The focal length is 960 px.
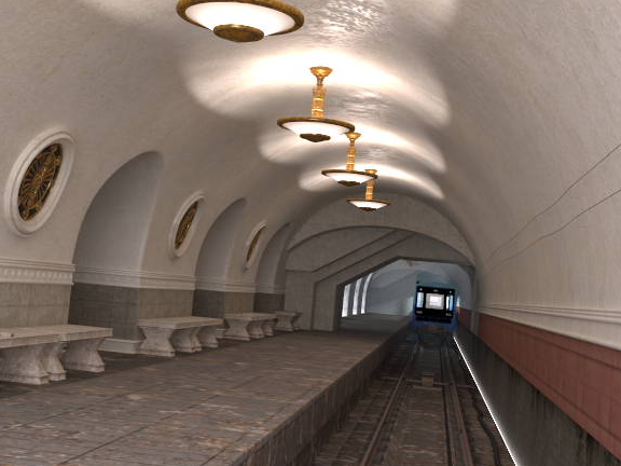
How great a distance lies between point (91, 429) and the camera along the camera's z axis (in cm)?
710

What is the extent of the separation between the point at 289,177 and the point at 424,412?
563 centimetres

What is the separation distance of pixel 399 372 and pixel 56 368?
63.7ft

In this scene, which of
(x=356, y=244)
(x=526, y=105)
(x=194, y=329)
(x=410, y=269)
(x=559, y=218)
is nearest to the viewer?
(x=526, y=105)

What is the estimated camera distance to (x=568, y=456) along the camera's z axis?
8.92 metres

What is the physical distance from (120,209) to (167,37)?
4.86 m

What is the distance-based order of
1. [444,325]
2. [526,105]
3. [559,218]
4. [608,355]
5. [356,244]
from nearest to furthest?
[608,355] < [526,105] < [559,218] < [356,244] < [444,325]

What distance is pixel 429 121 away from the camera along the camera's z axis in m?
13.5

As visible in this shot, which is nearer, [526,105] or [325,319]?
[526,105]

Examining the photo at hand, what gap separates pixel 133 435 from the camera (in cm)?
704

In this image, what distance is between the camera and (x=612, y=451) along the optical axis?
6327 millimetres

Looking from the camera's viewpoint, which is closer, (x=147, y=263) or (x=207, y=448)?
(x=207, y=448)

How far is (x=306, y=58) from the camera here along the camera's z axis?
11.7 m

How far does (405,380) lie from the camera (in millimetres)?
24891

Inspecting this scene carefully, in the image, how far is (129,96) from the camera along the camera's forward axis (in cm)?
1076

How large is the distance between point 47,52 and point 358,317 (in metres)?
40.0

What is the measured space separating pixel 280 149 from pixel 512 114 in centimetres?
867

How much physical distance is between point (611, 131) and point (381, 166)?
1528 cm

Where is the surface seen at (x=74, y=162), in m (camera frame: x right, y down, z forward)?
(-2.67, -0.80, 10.72)

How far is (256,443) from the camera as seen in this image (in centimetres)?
723

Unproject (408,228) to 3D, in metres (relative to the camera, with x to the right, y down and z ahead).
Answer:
(2.67, -0.14, 26.32)

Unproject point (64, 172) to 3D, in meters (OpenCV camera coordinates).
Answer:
(-2.71, -0.67, 10.42)
